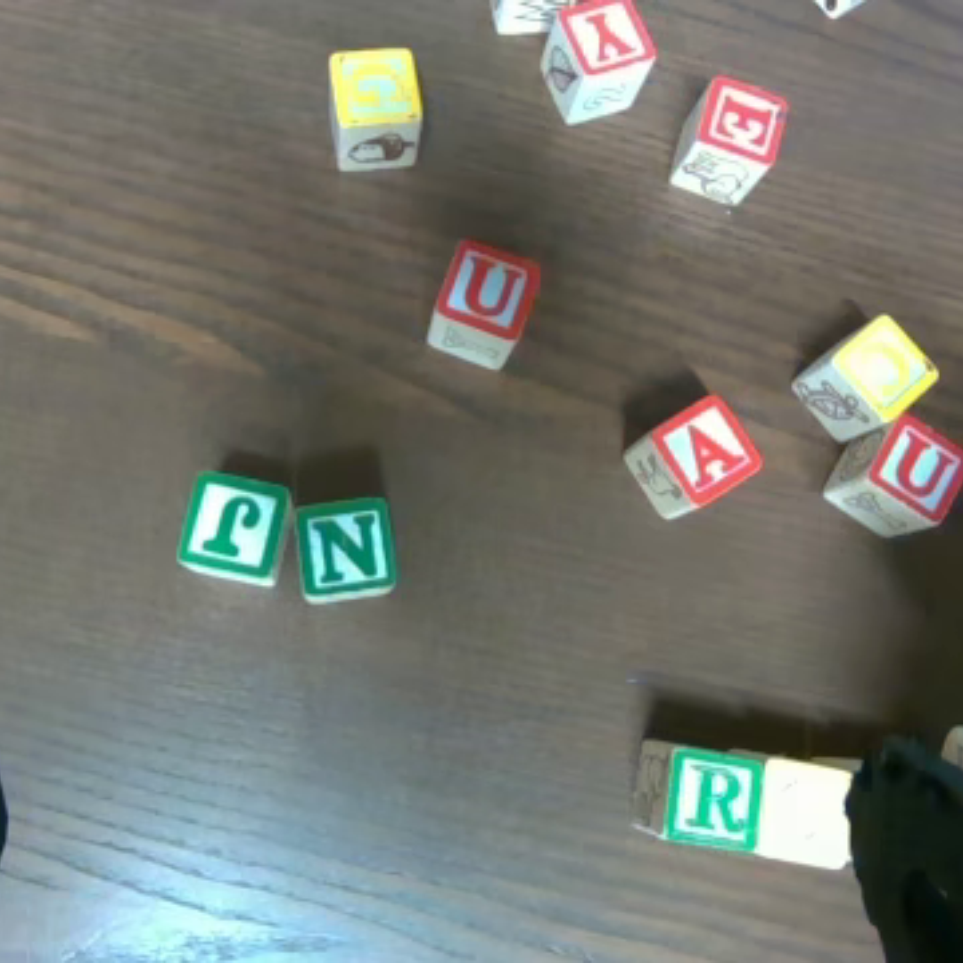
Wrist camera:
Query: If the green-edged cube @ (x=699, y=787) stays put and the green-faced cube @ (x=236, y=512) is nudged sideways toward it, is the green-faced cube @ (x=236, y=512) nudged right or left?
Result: Right
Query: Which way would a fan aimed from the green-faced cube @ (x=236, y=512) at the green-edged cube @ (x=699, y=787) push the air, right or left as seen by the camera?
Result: Right
